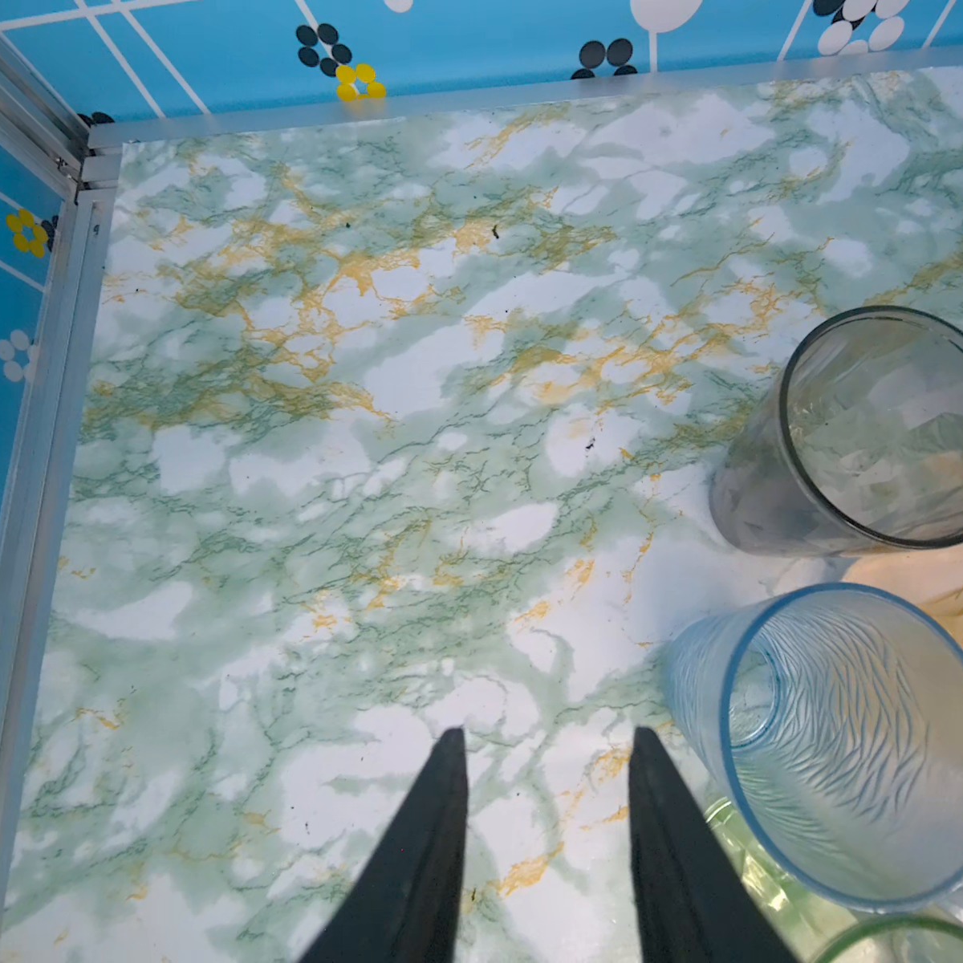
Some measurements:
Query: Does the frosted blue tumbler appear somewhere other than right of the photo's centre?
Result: No.
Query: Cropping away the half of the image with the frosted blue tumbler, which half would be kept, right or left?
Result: Left.
